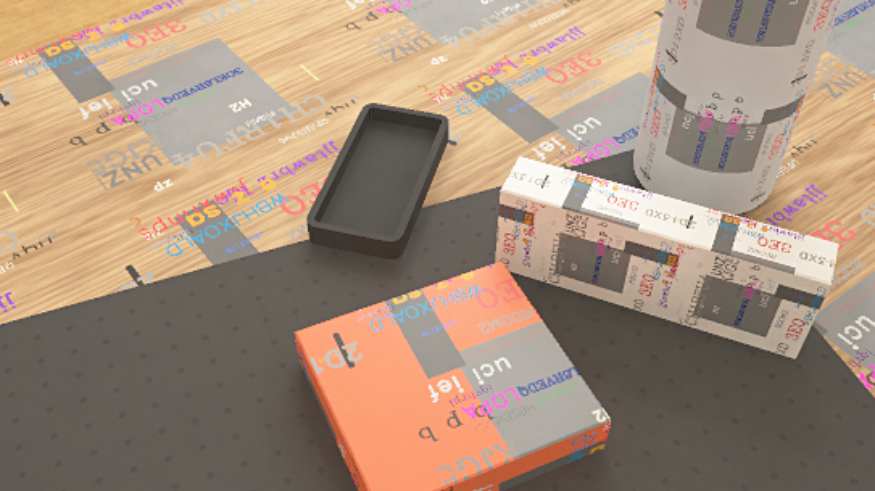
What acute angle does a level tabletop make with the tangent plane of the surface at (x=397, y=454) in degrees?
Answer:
0 deg
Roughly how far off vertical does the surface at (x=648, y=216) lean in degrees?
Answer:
90 deg
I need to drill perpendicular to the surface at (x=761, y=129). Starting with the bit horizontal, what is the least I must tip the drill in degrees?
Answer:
0 deg
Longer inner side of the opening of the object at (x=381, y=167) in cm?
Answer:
8.3 cm
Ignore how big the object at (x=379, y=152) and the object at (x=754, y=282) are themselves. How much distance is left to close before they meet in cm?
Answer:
4.1 cm
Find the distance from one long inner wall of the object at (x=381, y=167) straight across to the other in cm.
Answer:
3.7 cm
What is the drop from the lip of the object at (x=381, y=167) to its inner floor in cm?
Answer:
0.8 cm
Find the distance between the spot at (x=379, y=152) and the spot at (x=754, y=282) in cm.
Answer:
19.0 cm
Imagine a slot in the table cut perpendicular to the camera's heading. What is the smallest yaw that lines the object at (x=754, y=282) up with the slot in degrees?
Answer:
23 deg
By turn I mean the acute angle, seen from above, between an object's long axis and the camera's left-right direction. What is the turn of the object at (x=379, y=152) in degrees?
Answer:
75 deg
